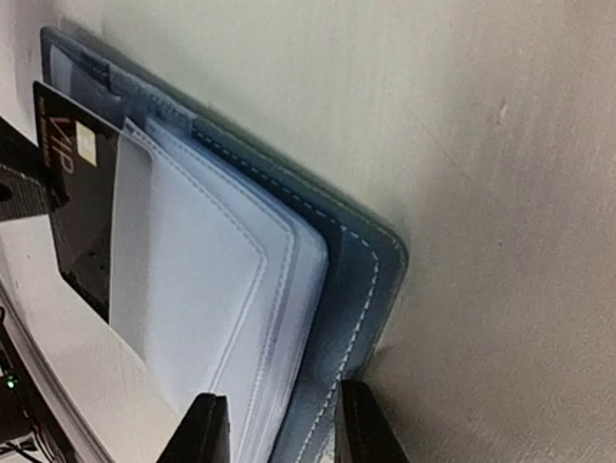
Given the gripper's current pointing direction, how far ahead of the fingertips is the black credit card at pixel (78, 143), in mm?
64 millimeters.

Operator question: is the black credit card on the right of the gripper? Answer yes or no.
No.

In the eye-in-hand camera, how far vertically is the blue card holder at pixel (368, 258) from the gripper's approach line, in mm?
Up by 38 millimeters.

